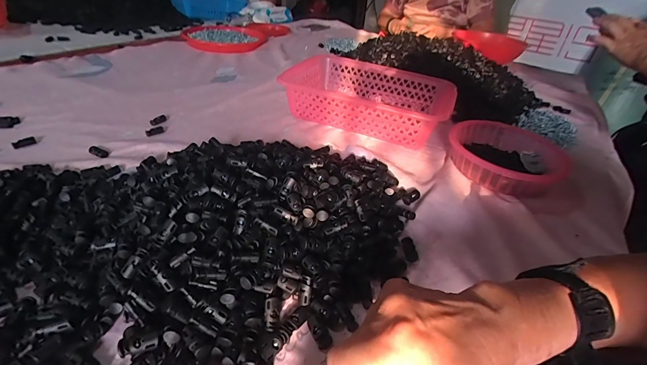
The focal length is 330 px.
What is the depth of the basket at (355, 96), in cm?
65.7
